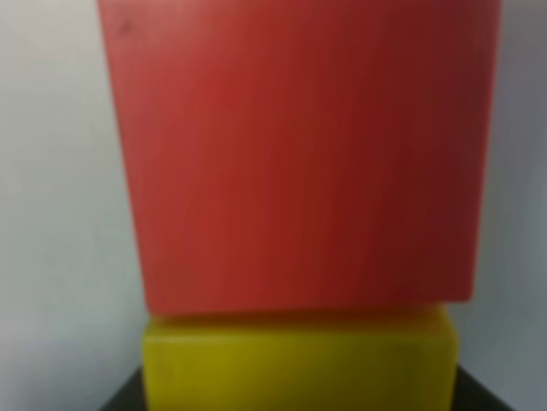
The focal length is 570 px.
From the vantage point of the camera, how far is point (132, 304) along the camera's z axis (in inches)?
4.49

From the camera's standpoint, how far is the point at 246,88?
0.070m

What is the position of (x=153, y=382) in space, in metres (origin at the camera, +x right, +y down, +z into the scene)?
(-0.017, 0.026, 0.083)

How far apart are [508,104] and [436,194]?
0.119 ft

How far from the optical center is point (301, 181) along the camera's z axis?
0.073m

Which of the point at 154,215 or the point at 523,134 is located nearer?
the point at 154,215

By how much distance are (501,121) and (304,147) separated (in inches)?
1.84

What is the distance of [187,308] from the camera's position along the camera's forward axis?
79 millimetres

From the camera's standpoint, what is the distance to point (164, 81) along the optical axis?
0.229ft

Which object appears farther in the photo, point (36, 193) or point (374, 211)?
point (36, 193)

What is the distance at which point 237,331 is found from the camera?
0.266 ft

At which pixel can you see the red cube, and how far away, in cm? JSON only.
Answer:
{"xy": [292, 146], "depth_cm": 7.2}

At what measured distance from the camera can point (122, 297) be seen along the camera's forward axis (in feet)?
0.372

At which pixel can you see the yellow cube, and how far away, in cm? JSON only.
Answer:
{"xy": [298, 376], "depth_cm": 8.2}

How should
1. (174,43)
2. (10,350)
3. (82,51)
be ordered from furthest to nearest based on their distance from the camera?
1. (10,350)
2. (82,51)
3. (174,43)

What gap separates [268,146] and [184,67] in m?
0.014

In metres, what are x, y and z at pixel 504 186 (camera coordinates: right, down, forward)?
(0.042, -0.003, 0.105)

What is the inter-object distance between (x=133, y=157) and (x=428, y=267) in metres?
0.041

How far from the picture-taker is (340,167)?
0.073m
